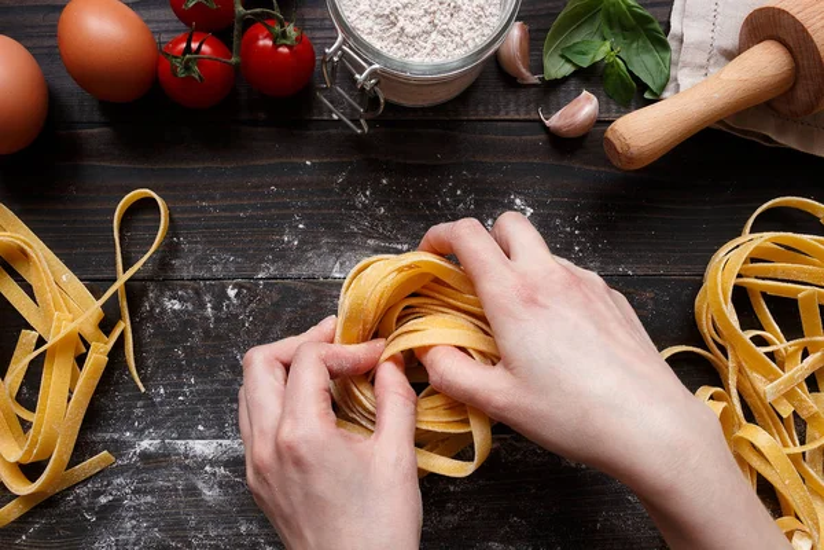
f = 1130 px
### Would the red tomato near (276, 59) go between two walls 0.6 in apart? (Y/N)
N

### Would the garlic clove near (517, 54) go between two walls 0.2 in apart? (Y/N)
N

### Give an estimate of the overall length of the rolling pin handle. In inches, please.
4.0 in

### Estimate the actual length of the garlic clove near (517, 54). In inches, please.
1.2 in

